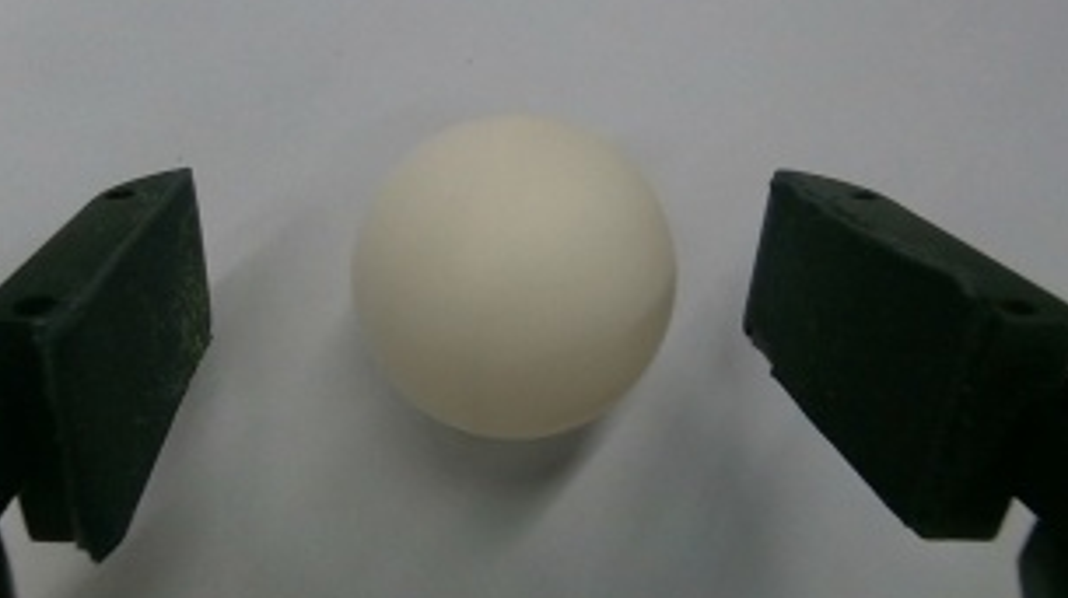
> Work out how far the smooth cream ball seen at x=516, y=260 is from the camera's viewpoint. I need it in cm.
About 8.1 cm.
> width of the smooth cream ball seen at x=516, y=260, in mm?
About 38 mm.
